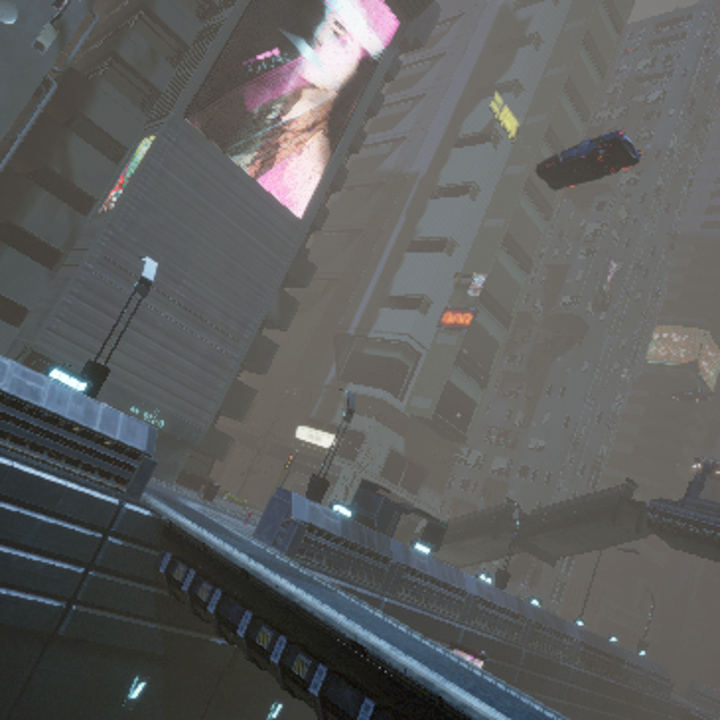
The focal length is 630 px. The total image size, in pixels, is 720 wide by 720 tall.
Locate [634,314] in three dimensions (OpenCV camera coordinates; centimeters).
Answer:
(3049, -520, 7102)

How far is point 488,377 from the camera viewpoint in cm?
5699

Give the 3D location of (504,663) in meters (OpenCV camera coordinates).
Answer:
(7.02, 14.79, 31.67)

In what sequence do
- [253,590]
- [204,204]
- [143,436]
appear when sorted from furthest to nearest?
[204,204] > [143,436] > [253,590]

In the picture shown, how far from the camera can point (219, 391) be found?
3170 centimetres

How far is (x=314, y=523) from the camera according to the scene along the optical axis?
22841mm

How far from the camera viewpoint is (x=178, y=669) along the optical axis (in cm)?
1927

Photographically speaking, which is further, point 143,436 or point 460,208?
point 460,208

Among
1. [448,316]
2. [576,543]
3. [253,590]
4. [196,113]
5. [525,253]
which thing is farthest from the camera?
[525,253]

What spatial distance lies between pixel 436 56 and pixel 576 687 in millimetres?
63995

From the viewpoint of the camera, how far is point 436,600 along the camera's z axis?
1106 inches

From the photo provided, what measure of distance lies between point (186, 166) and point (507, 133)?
131 feet

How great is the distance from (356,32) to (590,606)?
2762 inches

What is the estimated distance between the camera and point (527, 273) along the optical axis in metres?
59.6

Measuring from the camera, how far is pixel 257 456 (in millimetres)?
58670

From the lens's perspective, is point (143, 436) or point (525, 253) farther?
point (525, 253)

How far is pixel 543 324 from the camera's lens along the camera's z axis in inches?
2779

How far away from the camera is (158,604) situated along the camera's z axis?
1833 cm

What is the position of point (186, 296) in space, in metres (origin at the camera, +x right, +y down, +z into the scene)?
(-8.30, -3.06, 29.83)

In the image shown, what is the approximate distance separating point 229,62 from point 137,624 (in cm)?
4591

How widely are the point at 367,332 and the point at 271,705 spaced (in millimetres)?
37894

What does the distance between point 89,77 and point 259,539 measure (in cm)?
2462
